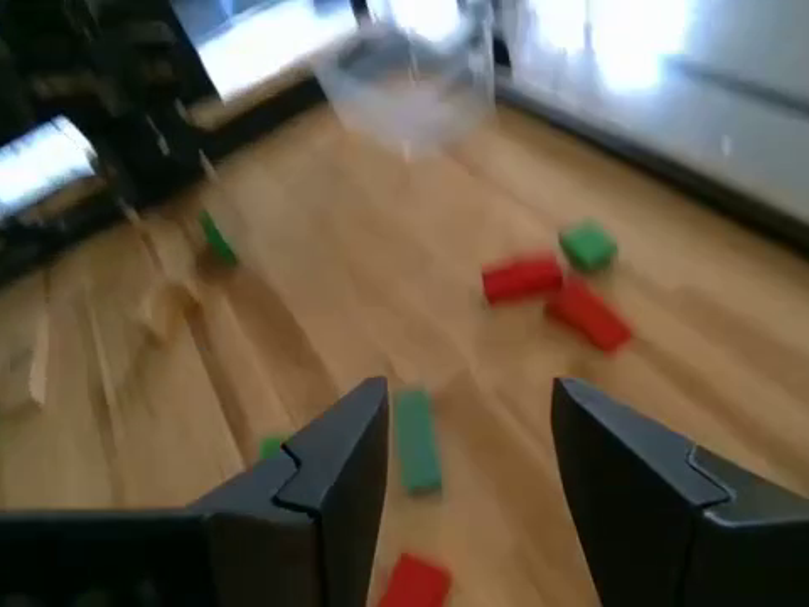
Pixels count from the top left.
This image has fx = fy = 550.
If the robot picked up the red block near x=577, y=306, it would carry it to the green block near x=420, y=462 by moving it to the left in the frame.
In image terms, the vertical direction the red block near x=577, y=306 must move to reach the green block near x=420, y=462 is down.
